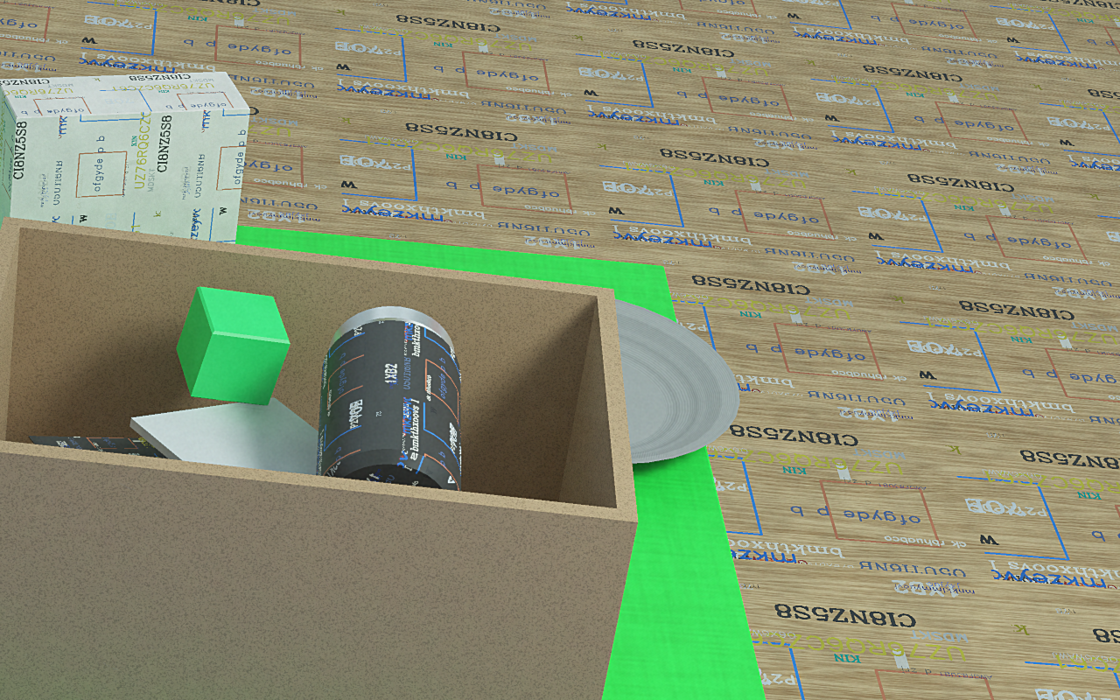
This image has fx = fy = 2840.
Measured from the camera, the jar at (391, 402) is 1.60 meters away.
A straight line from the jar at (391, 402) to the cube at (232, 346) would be 0.14 meters long.
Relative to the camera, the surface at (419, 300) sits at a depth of 1.77 meters.
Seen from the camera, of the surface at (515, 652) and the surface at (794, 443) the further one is the surface at (794, 443).
